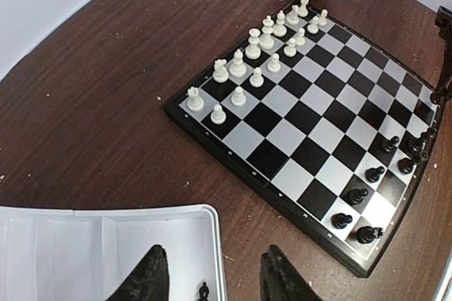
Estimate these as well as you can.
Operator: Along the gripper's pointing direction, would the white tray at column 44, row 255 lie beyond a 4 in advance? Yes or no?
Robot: no
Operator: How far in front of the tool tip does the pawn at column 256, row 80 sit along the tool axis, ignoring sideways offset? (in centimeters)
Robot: The pawn at column 256, row 80: 22.2 cm.
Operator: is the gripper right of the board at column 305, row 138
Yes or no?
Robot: no
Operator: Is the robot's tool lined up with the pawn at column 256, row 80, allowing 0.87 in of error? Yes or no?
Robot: no
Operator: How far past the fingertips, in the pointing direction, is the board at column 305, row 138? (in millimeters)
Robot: 168 mm along the approach axis.
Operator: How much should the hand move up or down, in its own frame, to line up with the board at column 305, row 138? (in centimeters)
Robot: Move 3.5 cm down.
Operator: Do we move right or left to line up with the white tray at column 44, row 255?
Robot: Confirmed: left.
